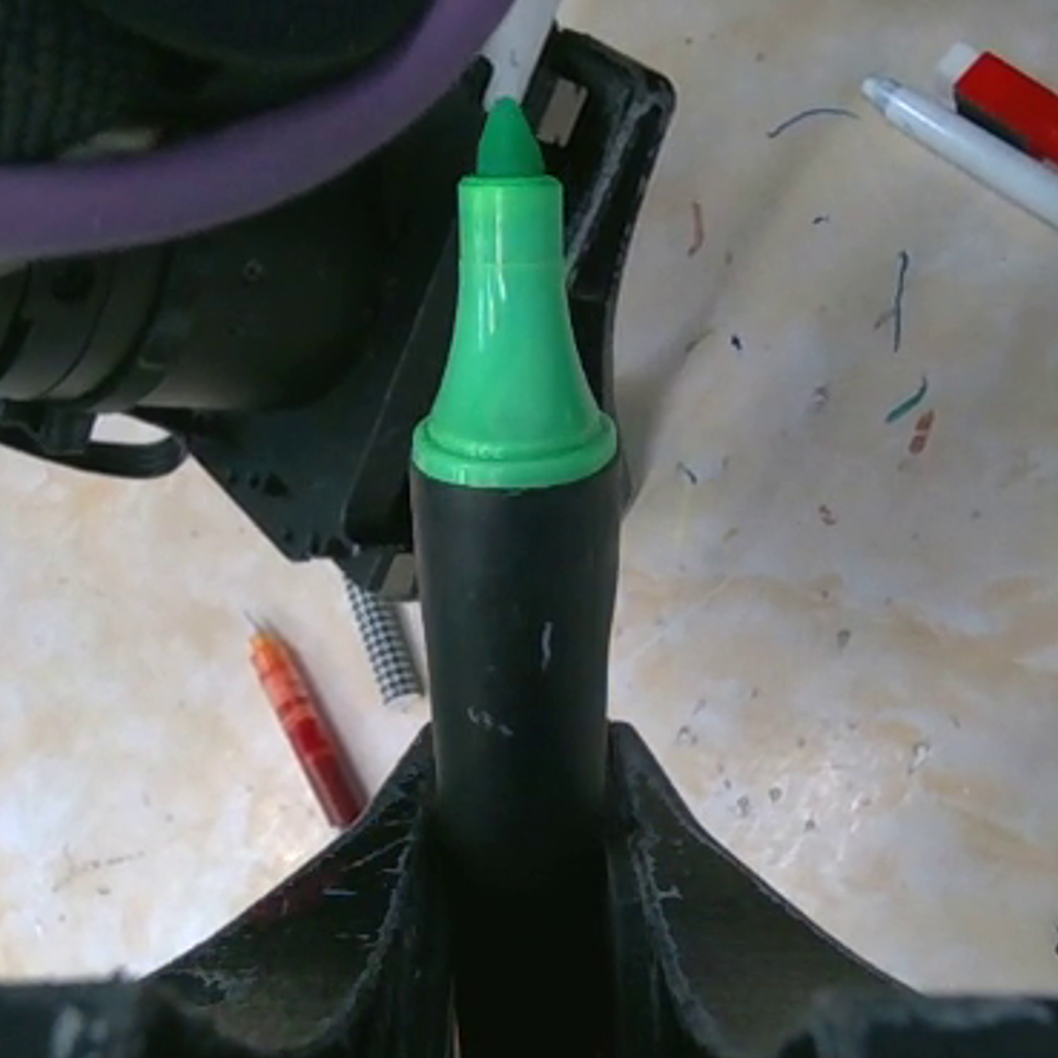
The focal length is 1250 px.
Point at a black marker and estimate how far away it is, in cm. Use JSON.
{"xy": [517, 597], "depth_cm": 9.3}
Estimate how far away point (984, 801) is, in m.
0.256
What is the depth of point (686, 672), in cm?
28.6
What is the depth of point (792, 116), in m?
0.305
